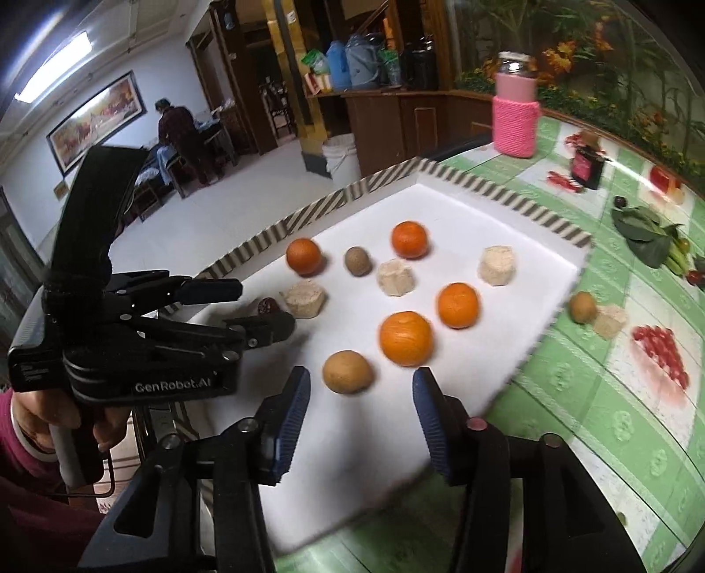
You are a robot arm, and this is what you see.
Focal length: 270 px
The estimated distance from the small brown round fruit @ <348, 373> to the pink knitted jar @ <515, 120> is 434 millimetres.
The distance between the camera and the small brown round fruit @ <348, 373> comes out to 148 millimetres.
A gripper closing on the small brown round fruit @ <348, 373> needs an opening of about 28 millimetres.
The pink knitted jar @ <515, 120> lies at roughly 298 millimetres from the camera.
